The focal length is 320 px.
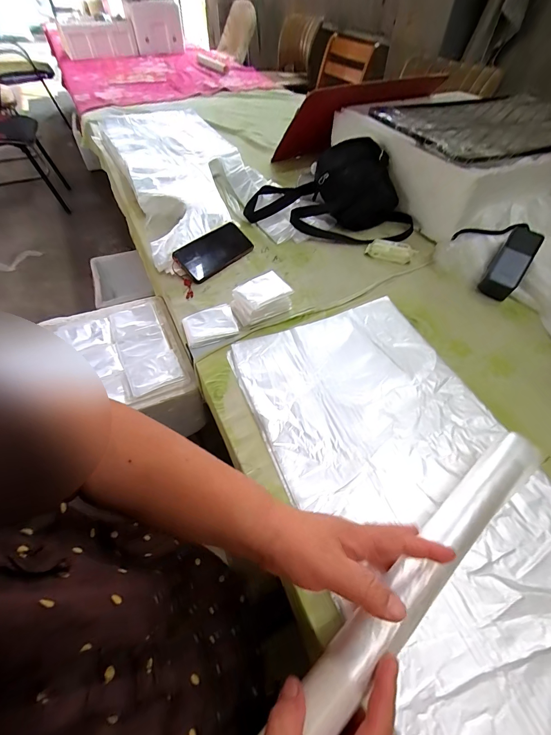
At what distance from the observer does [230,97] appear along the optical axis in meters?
1.277

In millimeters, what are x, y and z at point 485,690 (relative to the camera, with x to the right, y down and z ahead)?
(185, 283, 282)

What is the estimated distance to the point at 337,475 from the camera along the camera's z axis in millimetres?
399

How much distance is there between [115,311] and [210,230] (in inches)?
10.26

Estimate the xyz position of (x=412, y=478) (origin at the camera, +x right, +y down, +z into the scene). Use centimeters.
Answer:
(17.0, 13.7, 39.8)

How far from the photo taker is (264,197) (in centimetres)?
79.1

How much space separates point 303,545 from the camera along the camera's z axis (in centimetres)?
25.0

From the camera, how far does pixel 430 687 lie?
284mm

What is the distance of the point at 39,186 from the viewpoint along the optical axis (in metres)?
2.083

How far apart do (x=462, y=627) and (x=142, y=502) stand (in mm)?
326

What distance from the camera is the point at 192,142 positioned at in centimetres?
101.6

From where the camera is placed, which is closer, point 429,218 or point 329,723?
point 329,723

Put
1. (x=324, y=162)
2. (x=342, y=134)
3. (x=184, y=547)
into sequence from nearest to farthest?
1. (x=184, y=547)
2. (x=324, y=162)
3. (x=342, y=134)

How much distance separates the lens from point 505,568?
340mm

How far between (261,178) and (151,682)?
93.2 centimetres

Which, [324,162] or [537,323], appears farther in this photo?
[324,162]

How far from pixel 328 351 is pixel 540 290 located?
42.3 cm

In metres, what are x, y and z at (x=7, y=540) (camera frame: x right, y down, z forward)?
(-0.156, 0.100, 0.187)

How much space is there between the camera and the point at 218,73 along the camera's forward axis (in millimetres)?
1544

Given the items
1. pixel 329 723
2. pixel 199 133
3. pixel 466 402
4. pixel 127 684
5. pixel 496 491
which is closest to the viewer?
pixel 127 684

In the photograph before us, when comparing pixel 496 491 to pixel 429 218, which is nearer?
pixel 496 491

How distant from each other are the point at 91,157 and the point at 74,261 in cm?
96.7

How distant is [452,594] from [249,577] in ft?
0.812
